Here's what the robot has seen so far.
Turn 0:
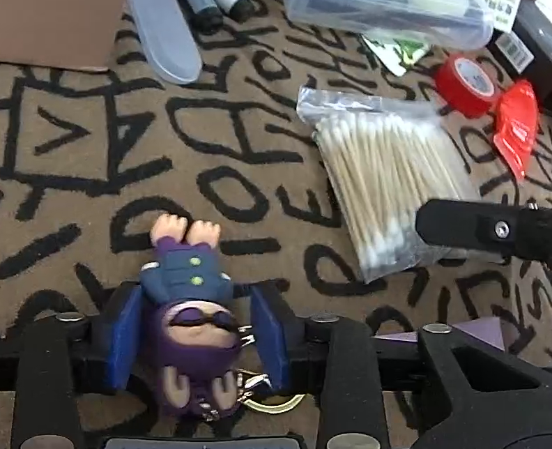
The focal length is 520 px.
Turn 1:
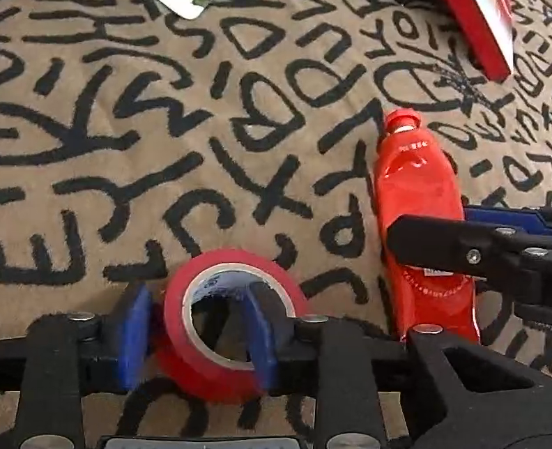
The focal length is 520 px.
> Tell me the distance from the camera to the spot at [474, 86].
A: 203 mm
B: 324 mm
B
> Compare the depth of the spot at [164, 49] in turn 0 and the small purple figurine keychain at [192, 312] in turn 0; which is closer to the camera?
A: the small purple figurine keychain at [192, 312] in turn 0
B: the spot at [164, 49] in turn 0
A
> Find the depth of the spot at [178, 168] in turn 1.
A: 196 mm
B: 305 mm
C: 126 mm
A
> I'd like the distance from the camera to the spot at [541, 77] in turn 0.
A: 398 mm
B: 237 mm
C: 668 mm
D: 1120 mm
A
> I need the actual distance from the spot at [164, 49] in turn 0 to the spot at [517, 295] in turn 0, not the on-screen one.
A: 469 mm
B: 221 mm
B
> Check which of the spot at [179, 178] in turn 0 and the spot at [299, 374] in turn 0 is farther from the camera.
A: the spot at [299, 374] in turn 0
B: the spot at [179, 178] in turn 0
B
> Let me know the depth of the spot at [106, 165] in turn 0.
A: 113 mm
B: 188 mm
B
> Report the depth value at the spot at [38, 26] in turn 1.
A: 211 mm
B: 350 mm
A
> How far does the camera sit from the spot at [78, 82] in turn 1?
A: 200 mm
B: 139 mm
A
